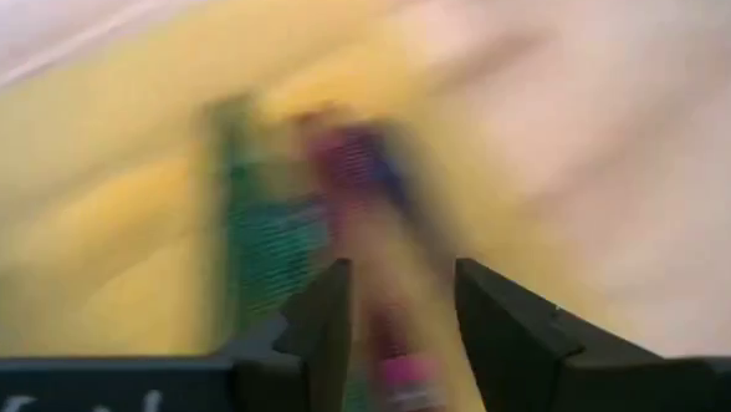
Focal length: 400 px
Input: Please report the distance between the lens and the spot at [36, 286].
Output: It's about 8 inches away.
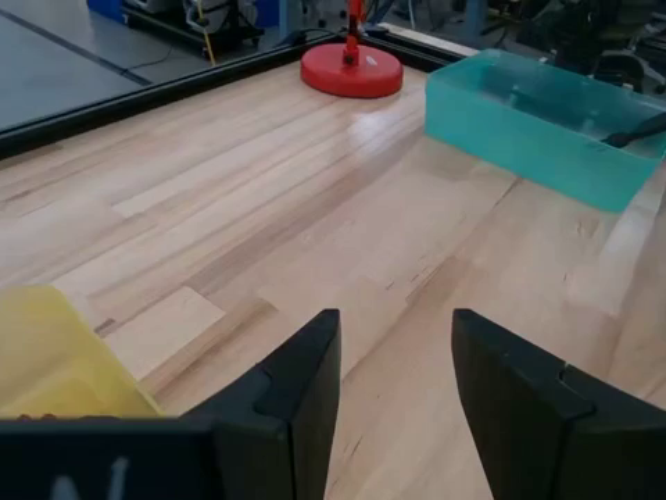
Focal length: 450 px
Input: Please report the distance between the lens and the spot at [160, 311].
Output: It's about 12 inches away.
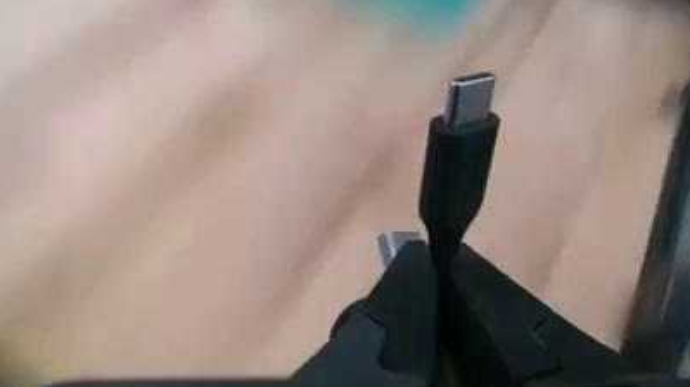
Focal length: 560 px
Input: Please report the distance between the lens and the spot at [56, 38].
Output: It's about 18 inches away.
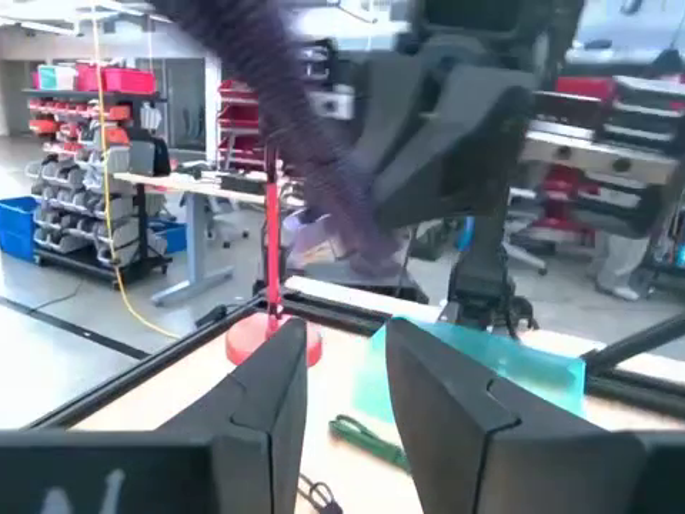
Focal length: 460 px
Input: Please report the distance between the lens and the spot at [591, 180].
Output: It's about 7 inches away.
